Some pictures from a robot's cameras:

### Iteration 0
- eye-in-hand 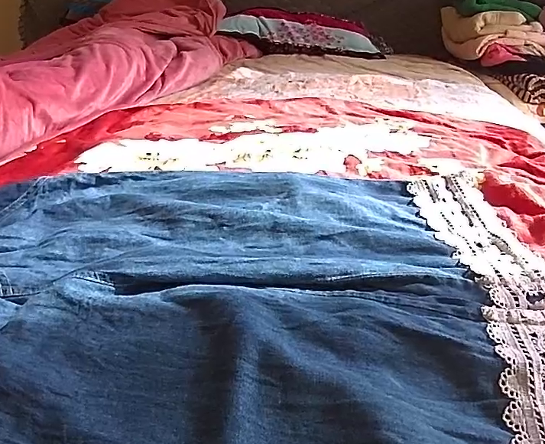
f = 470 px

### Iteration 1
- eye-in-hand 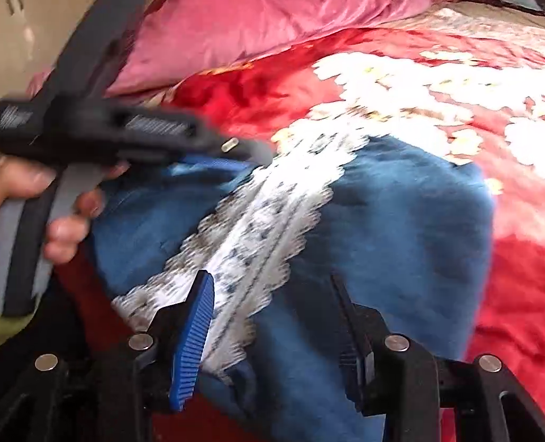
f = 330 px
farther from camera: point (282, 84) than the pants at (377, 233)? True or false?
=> true
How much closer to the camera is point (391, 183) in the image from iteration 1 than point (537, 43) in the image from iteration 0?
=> 127.5 cm
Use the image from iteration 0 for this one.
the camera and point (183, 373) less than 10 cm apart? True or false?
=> false
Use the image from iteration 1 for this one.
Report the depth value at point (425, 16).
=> 78.7 cm
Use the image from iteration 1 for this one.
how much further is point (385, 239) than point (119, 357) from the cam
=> 10.1 cm
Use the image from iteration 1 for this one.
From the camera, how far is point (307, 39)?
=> 63.7 cm
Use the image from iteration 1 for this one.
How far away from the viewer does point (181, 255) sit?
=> 21.0 cm
